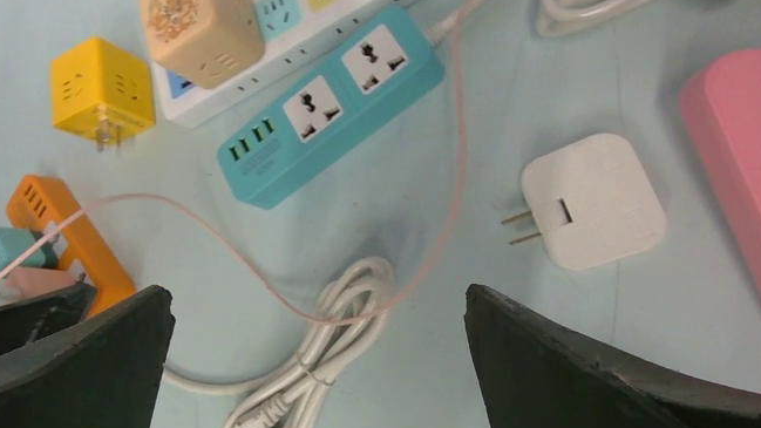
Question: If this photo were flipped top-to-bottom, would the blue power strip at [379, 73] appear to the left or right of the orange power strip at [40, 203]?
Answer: Right.

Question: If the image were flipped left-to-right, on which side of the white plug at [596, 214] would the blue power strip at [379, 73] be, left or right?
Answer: Right.

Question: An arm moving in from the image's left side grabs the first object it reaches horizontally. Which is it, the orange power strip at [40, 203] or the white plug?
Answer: The orange power strip.

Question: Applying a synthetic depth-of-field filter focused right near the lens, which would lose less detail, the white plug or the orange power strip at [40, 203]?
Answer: The white plug.

